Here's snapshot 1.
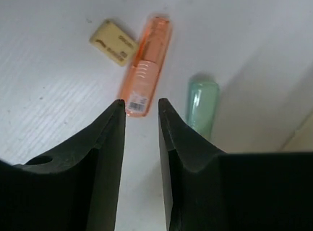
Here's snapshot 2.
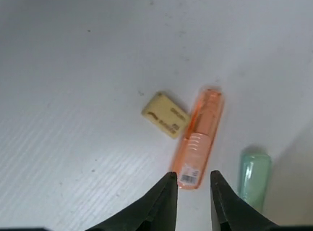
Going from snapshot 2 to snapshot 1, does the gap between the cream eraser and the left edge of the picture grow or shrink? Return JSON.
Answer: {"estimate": "shrink"}
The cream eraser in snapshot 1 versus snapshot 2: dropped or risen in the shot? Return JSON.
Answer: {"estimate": "risen"}
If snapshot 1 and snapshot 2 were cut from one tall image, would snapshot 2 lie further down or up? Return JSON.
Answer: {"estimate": "up"}
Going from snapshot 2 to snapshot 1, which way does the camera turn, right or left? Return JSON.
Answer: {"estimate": "right"}
